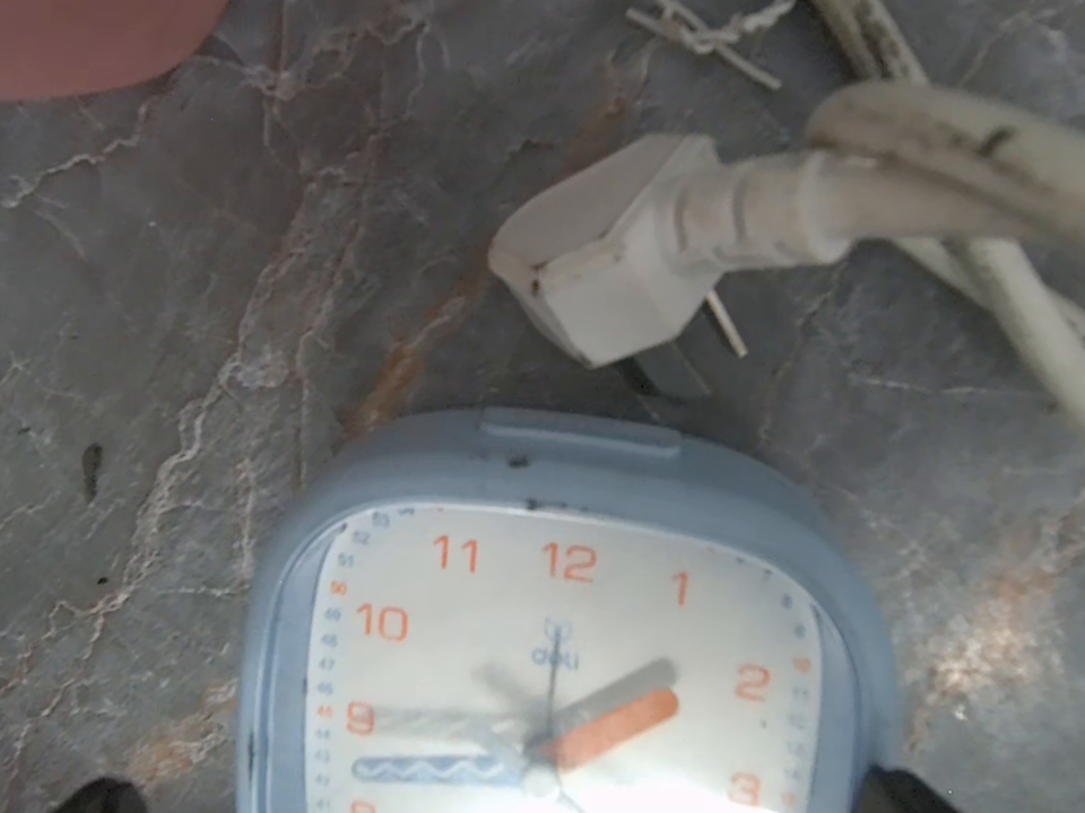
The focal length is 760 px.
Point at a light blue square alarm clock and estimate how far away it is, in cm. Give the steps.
Pixel: (572, 715)
Opposite edges: (239, 730), (893, 741)
Size in pixels = sqrt((893 - 239)^2 + (741 - 730)^2) = 654 px
True size ≈ 8.9 cm
Depth = focal length * true size / size in pixels = 760 * 8.9 / 654 = 10.3 cm
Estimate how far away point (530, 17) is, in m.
0.124
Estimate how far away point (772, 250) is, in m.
0.084
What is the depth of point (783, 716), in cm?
10.3
